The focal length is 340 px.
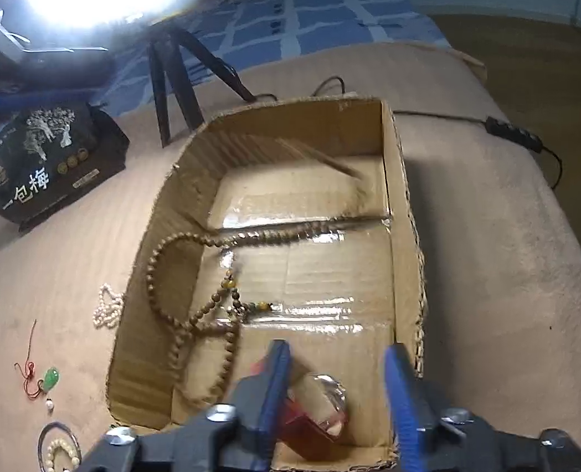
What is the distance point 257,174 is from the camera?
0.316m

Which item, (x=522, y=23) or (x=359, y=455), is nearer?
(x=359, y=455)

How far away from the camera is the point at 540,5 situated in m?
1.069

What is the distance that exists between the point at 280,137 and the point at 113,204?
0.226 metres

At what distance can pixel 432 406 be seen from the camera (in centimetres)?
7.2

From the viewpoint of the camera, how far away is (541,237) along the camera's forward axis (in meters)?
0.216

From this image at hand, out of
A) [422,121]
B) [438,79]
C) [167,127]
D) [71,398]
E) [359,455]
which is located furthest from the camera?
[167,127]

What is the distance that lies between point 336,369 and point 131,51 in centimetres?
106.9

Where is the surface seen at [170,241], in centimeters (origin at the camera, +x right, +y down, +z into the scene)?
(-9.2, 0.3, 25.0)

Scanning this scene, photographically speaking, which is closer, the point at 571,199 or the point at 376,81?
the point at 376,81

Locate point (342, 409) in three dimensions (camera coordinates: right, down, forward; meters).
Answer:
(0.028, 0.101, 0.178)

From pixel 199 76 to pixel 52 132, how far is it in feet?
0.937

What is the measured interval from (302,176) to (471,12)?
5.285 feet

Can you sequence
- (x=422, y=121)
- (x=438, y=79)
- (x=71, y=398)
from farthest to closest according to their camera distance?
1. (x=438, y=79)
2. (x=422, y=121)
3. (x=71, y=398)

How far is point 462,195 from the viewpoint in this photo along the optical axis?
256 mm

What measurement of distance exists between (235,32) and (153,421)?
0.756 m

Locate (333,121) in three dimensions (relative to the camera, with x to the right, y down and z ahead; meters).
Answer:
(0.035, -0.098, 0.279)

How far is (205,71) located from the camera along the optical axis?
0.560m

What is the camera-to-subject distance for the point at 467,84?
0.353 meters

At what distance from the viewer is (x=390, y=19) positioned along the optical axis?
53.0 cm

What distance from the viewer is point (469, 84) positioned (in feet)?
1.156

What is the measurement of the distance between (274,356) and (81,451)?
0.254 meters

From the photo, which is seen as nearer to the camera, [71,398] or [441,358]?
[441,358]
